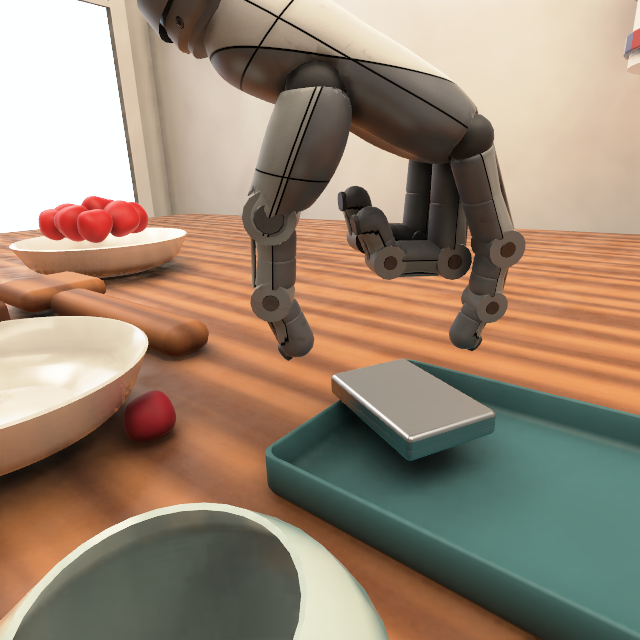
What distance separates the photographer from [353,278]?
654 mm

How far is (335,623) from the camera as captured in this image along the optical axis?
0.068m

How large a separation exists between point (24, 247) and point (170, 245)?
0.239 meters

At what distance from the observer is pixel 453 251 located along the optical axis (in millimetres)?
212

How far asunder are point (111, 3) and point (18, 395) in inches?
82.28

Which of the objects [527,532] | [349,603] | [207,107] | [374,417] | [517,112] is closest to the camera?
[349,603]

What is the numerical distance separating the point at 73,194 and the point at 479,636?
208.0cm

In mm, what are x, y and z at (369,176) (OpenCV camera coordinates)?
(164, -475, 1516)

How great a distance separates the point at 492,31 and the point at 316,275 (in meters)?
0.958

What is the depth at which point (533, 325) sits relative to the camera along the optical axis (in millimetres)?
439

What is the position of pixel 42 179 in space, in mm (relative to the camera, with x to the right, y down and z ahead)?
(-1059, -536, 1746)

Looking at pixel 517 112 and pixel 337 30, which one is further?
pixel 517 112

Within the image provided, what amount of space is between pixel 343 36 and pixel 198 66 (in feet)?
6.629

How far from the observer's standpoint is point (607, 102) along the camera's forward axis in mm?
1073

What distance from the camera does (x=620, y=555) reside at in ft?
0.575

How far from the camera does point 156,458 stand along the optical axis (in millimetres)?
250

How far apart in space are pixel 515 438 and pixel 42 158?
6.562 ft

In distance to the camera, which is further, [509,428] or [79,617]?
[509,428]

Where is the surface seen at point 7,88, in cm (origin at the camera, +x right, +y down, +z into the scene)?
(-110.1, -81.6, 161.3)

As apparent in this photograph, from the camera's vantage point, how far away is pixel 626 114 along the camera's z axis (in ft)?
3.469

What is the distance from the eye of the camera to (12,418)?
0.929 ft

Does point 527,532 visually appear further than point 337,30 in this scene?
Yes

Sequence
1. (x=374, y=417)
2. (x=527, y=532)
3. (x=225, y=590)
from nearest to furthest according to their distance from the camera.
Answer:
(x=225, y=590), (x=527, y=532), (x=374, y=417)
